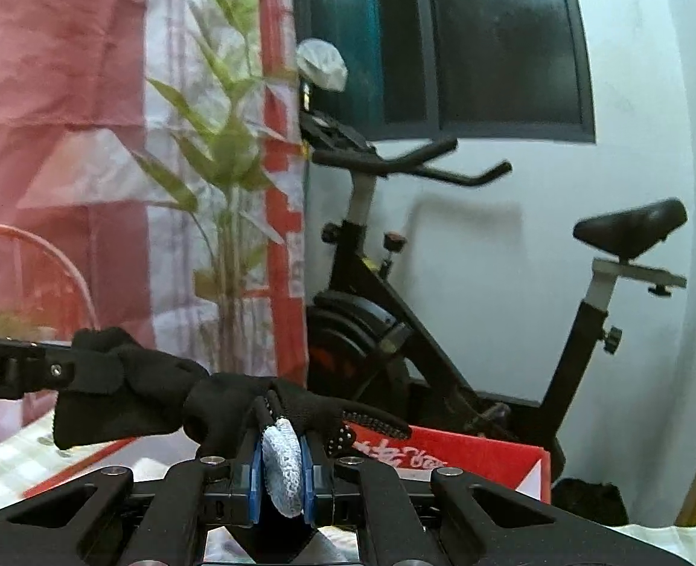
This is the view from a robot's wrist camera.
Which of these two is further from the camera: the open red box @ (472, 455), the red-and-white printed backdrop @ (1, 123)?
The red-and-white printed backdrop
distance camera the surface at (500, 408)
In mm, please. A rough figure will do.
789 millimeters
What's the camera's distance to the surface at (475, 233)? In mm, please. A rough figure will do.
1220 millimeters
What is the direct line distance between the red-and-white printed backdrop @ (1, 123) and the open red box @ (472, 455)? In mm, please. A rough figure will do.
717 millimeters
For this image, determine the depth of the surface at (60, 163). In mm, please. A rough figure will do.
572 millimeters
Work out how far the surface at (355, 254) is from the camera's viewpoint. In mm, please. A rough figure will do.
1101 millimeters
